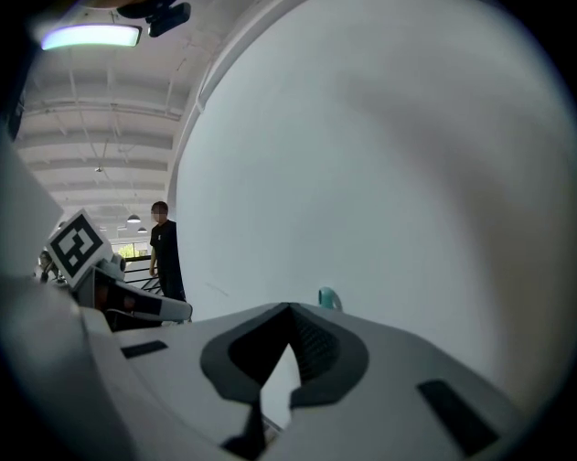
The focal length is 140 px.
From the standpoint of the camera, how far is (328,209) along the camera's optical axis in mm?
180

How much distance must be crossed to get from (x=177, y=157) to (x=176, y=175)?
446 mm

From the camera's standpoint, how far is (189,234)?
0.775m

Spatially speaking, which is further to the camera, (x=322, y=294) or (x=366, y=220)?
(x=322, y=294)

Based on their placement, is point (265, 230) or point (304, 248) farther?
point (265, 230)

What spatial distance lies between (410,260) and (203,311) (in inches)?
39.86

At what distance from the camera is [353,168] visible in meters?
0.155

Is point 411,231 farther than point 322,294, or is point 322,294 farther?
point 322,294

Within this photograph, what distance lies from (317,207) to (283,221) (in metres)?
0.070

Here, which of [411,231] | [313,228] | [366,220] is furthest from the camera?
[313,228]

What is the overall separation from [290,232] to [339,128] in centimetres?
17.4

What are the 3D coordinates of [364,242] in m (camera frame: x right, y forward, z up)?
(0.090, 0.151, -0.015)

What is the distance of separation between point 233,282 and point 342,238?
1.111 feet

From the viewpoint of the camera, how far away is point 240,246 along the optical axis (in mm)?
333

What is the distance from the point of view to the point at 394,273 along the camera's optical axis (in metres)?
0.128

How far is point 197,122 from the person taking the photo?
791mm

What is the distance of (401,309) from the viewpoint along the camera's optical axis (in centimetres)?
11.9

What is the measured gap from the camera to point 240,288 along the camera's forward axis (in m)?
0.351

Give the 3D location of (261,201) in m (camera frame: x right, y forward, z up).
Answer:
(-0.054, 0.273, 0.058)

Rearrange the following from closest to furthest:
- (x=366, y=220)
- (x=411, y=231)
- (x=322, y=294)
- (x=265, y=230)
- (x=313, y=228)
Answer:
(x=411, y=231), (x=366, y=220), (x=322, y=294), (x=313, y=228), (x=265, y=230)

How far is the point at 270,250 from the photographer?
26.1 centimetres

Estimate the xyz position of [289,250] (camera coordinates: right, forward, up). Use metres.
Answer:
(0.002, 0.229, -0.033)

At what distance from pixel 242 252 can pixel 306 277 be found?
18.7 centimetres
